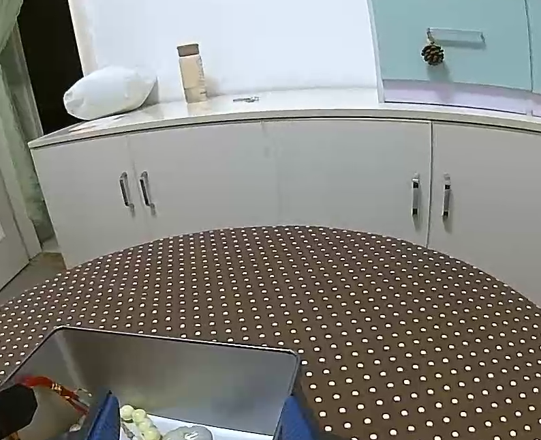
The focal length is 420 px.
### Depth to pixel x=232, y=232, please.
46.8 cm.

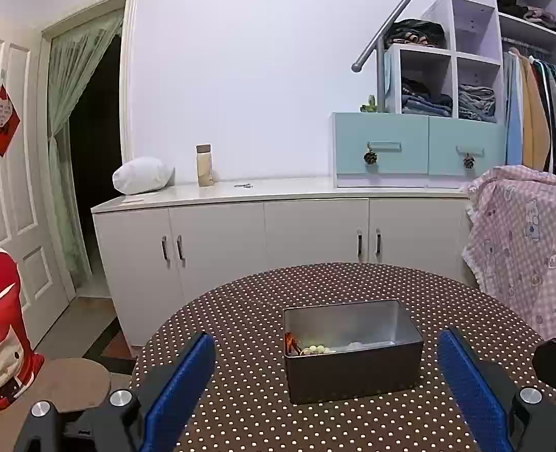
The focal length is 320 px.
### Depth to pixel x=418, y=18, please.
122.5 cm.

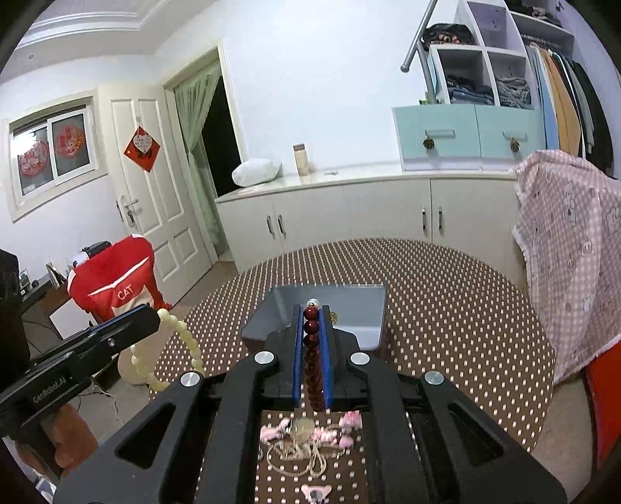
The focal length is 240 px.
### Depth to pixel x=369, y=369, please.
7.2 cm.

